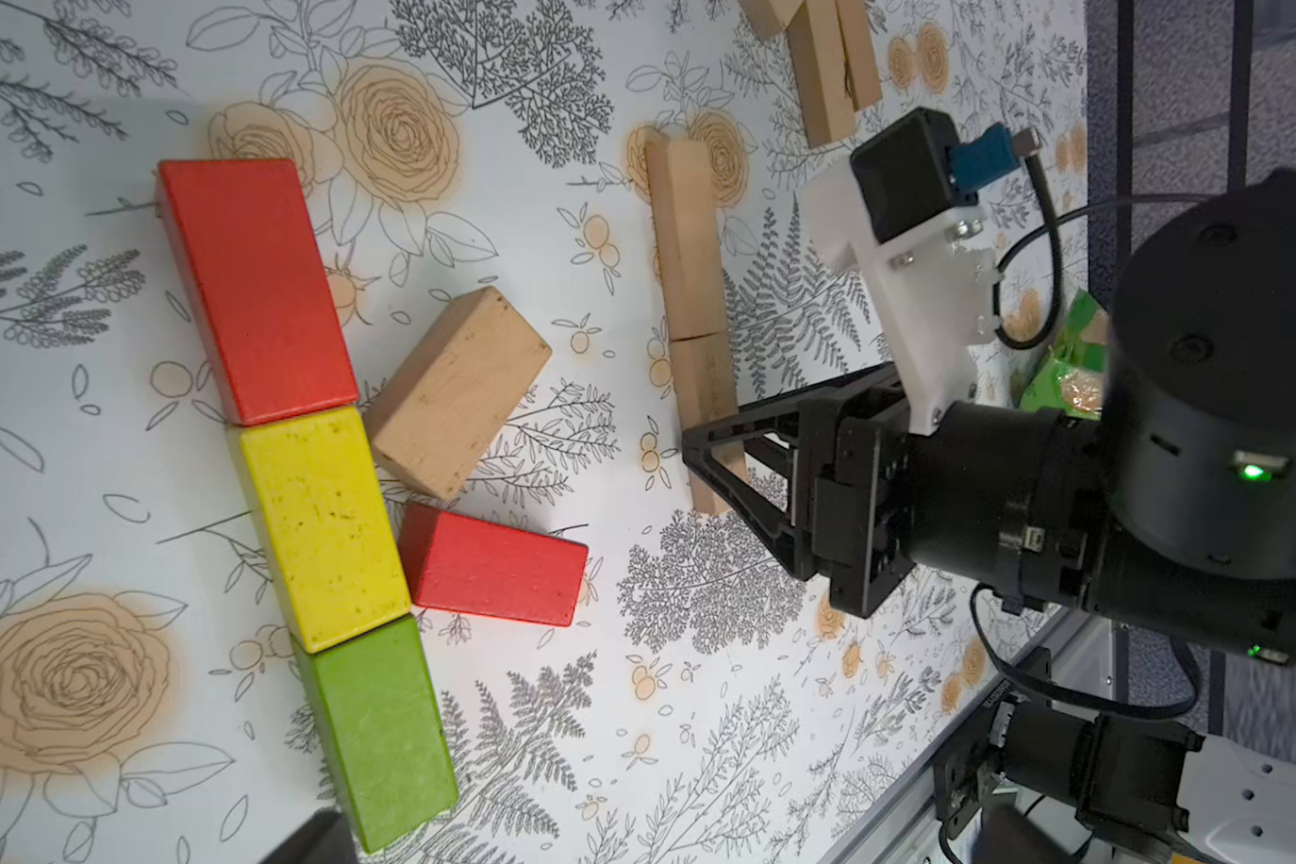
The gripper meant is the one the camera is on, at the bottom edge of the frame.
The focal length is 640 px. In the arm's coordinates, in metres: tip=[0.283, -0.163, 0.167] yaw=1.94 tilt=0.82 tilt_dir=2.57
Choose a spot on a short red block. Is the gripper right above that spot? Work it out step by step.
Short red block: pixel (495, 563)
Going straight down, the gripper lands at: (388, 655)
Gap right in the picture ~ 0.033 m
Gap up in the picture ~ 0.022 m
Picture right, in the arm's axes = (cos(yaw), sin(yaw)) = (cos(1.94), sin(1.94)) = (-0.361, 0.933)
Picture up, in the arm's axes = (-sin(yaw), cos(yaw)) = (-0.933, -0.361)
Move = gap right * picture right + gap up * picture up = 0.033 * (-0.361, 0.933) + 0.022 * (-0.933, -0.361) = (-0.032, 0.023) m
New position = tip + move = (0.283, -0.163) + (-0.032, 0.023) = (0.251, -0.140) m
Length of the move = sqrt((-0.032)**2 + 0.023**2) = 0.039 m
Lined up (within 0.02 m)? 0.039 >= 0.02, so no
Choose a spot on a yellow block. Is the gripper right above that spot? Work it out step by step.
Yellow block: pixel (324, 524)
Going straight down, the gripper lands at: (388, 655)
Gap right in the picture ~ -0.017 m
Gap up in the picture ~ 0.037 m
Picture right, in the arm's axes = (cos(yaw), sin(yaw)) = (cos(1.94), sin(1.94)) = (-0.361, 0.933)
Picture up, in the arm's axes = (-sin(yaw), cos(yaw)) = (-0.933, -0.361)
Move = gap right * picture right + gap up * picture up = -0.017 * (-0.361, 0.933) + 0.037 * (-0.933, -0.361) = (-0.028, -0.029) m
New position = tip + move = (0.283, -0.163) + (-0.028, -0.029) = (0.255, -0.192) m
Length of the move = sqrt((-0.028)**2 + (-0.029)**2) = 0.040 m
Lined up (within 0.02 m)? 0.040 >= 0.02, so no
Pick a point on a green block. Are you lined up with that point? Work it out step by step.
Green block: pixel (382, 730)
Going straight down, the gripper lands at: (388, 655)
Gap right in the picture ~ -0.003 m
Gap up in the picture ~ -0.020 m
Picture right, in the arm's axes = (cos(yaw), sin(yaw)) = (cos(1.94), sin(1.94)) = (-0.361, 0.933)
Picture up, in the arm's axes = (-sin(yaw), cos(yaw)) = (-0.933, -0.361)
Move = gap right * picture right + gap up * picture up = -0.003 * (-0.361, 0.933) + (-0.020) * (-0.933, -0.361) = (0.020, 0.004) m
New position = tip + move = (0.283, -0.163) + (0.020, 0.004) = (0.303, -0.159) m
Length of the move = sqrt(0.020**2 + 0.004**2) = 0.02040 m
Lined up (within 0.02 m)? 0.02040 >= 0.02, so no
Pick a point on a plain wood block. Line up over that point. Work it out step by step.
Plain wood block: pixel (460, 392)
Going straight down, the gripper lands at: (388, 655)
Gap right in the picture ~ 0.021 m
Gap up in the picture ~ 0.072 m
Picture right, in the arm's axes = (cos(yaw), sin(yaw)) = (cos(1.94), sin(1.94)) = (-0.361, 0.933)
Picture up, in the arm's axes = (-sin(yaw), cos(yaw)) = (-0.933, -0.361)
Move = gap right * picture right + gap up * picture up = 0.021 * (-0.361, 0.933) + 0.072 * (-0.933, -0.361) = (-0.075, -0.006) m
New position = tip + move = (0.283, -0.163) + (-0.075, -0.006) = (0.208, -0.169) m
Length of the move = sqrt((-0.075)**2 + (-0.006)**2) = 0.075 m
Already lined up (within 0.02 m)? 0.075 >= 0.02, so no
